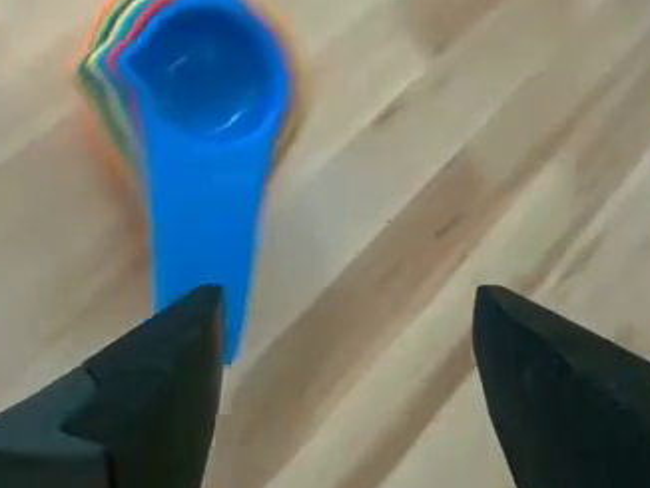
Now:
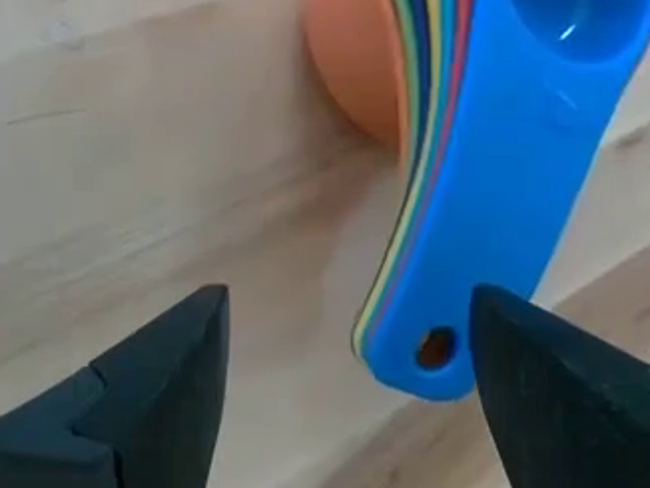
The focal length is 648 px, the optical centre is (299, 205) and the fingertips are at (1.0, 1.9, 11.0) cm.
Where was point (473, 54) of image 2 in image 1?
[156, 163]
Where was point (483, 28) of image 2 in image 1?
[158, 146]
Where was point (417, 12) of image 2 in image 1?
[123, 144]
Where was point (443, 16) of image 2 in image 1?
[135, 144]
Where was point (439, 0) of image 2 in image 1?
[130, 135]
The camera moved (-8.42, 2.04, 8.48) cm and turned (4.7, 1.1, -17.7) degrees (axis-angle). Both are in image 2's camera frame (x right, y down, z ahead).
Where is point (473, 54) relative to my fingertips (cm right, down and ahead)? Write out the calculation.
Match in image 1: (156, 163)
Lens distortion: small
Corrected for the turn = (156, 163) rotated by (-4.7, -1.1, 17.7) degrees = (155, 172)
Parallax in x = 155 − 473 = -318 px
Pixels from centre = 155 − 299 = -144 px
Depth = (focal length × move right − pixels from centre × move ahead) / parallax = (648 × (-8.42) − (-144) × 8.48) / (-318) = (-5456.16 − (-1221.12)) / (-318) = -4235.04 / (-318) = 13.3 cm
Right of the camera = (x − centre x) × depth / focal length = (473 − 299) × 13.3 / 648 = 3.6 cm
Down from the camera = (y − centre y) × depth / focal length = (54 − 205) × 13.3 / 648 = -3.1 cm
Offset = (right, down, depth) − fingertips = (3.6, -3.1, 13.3) − (1.0, 1.9, 11.0) = (2.6, -5.0, 2.3) cm
Is that point where the fingertips would close? no
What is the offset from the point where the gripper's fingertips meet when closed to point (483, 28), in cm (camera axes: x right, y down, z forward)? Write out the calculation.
Match in image 1: (158, 146)
Lens distortion: small
Corrected for the turn = (158, 146) rotated by (-4.7, -1.1, 17.7) degrees = (163, 157)
Parallax in x = 163 − 483 = -320 px
Pixels from centre = 163 − 299 = -136 px
Depth = (focal length × move right − pixels from centre × move ahead) / parallax = (648 × (-8.42) − (-136) × 8.48) / (-320) = (-5456.16 − (-1153.28)) / (-320) = -4302.88 / (-320) = 13.4 cm
Right of the camera = (x − centre x) × depth / focal length = (483 − 299) × 13.4 / 648 = 3.8 cm
Down from the camera = (y − centre y) × depth / focal length = (28 − 205) × 13.4 / 648 = -3.7 cm
Offset = (right, down, depth) − fingertips = (3.8, -3.7, 13.4) − (1.0, 1.9, 11.0) = (2.8, -5.6, 2.4) cm
Is that point where the fingertips would close? no
